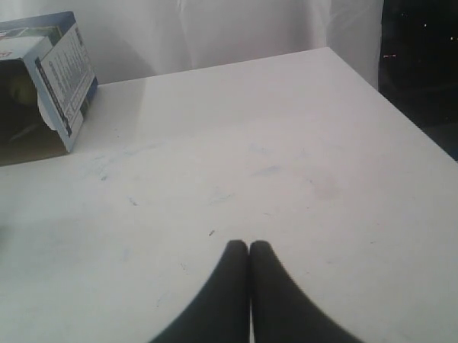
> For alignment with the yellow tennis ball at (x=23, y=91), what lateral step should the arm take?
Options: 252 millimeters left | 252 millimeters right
252 millimeters left
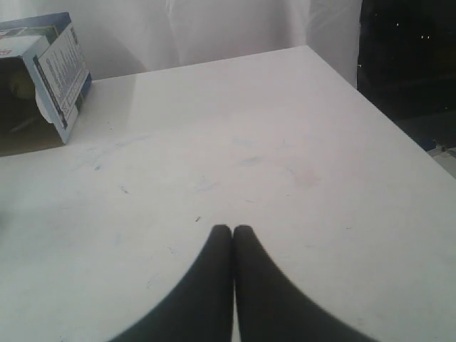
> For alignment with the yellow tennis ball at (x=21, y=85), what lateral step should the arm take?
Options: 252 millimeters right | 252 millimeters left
252 millimeters left
